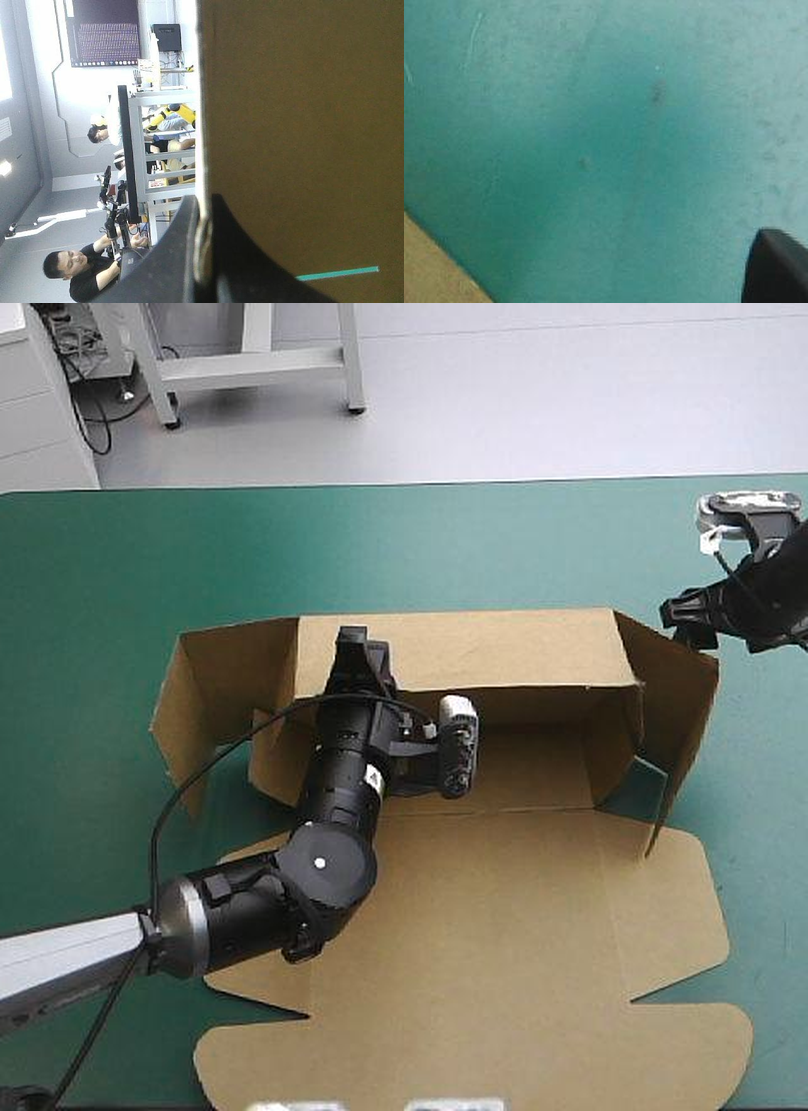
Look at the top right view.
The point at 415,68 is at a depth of 10 in.
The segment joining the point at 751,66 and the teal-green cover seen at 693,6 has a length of 1 in.
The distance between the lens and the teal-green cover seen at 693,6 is 9 in.
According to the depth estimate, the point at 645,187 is 10 in from the camera.
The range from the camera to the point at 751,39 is 9 in.
